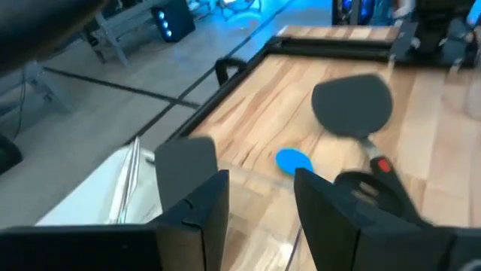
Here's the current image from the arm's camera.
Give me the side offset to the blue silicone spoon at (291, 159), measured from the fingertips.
For the blue silicone spoon at (291, 159): 66 mm to the right.

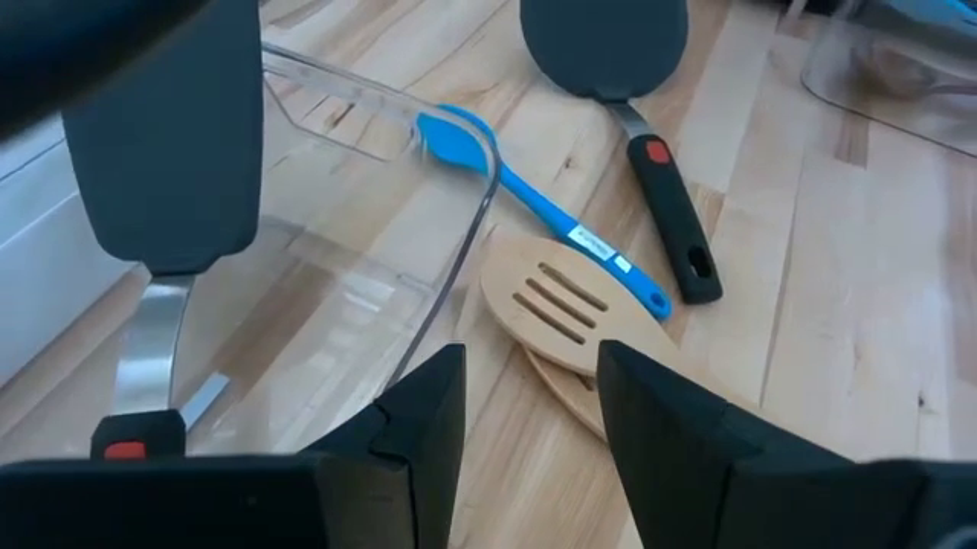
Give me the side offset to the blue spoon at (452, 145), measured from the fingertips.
For the blue spoon at (452, 145): 36 mm to the left.

